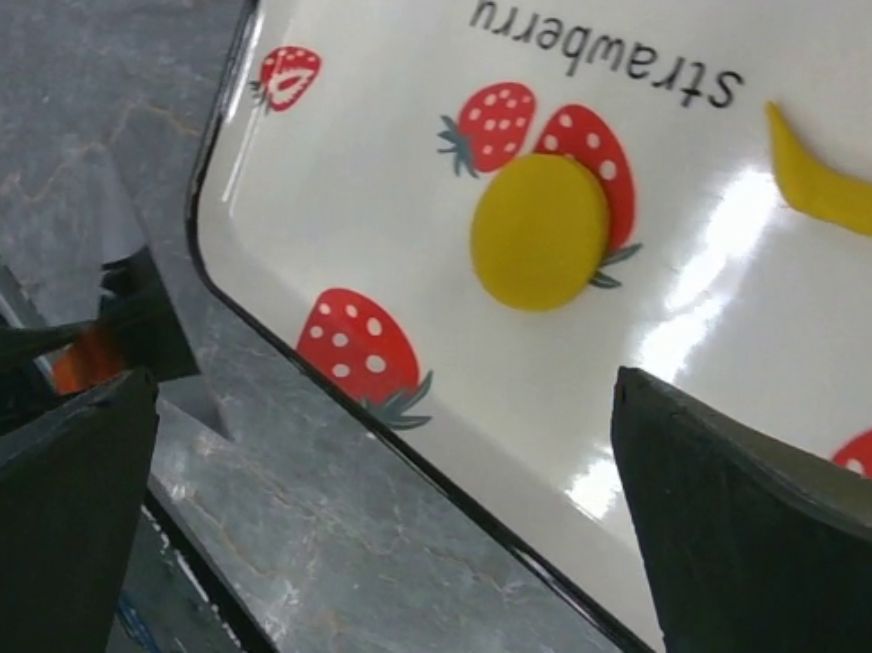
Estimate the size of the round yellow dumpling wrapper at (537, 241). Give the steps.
True size ≈ 5.3 cm
Edge pixels: (528, 308), (550, 156)
Size in pixels = √((550 - 528)² + (308 - 156)²) = 154 px
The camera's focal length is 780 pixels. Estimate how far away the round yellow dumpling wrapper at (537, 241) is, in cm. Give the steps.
Distance = focal length × true size / size in pixels = 780 × 5.3 / 154 = 26.8 cm
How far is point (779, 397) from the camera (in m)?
0.219
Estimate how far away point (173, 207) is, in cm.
43.3
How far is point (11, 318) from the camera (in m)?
0.572
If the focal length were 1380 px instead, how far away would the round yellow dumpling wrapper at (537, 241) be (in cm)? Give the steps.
Distance = focal length × true size / size in pixels = 1380 × 5.3 / 154 = 47.5 cm
